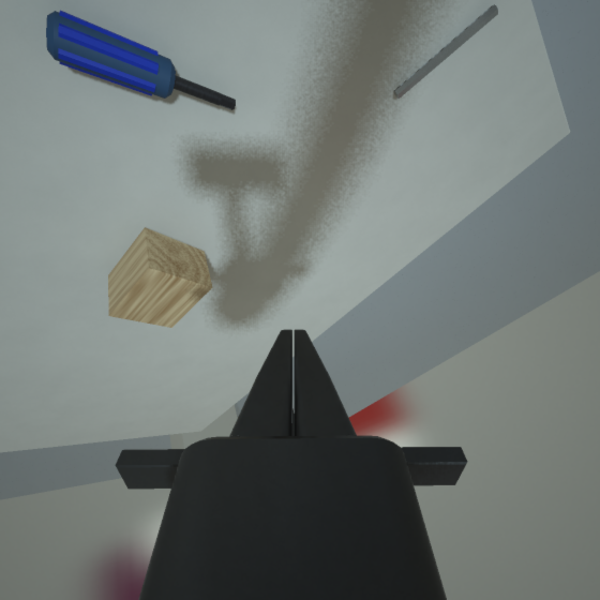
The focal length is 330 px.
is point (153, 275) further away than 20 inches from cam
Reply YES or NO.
NO

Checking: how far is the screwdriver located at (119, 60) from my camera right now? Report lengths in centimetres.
approx. 18 centimetres

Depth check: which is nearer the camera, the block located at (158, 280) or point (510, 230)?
the block located at (158, 280)

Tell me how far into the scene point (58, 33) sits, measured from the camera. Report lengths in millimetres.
approx. 163 millimetres

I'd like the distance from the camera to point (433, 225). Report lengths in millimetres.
approx. 427 millimetres

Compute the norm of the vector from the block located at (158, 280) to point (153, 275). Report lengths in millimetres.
approx. 6 millimetres

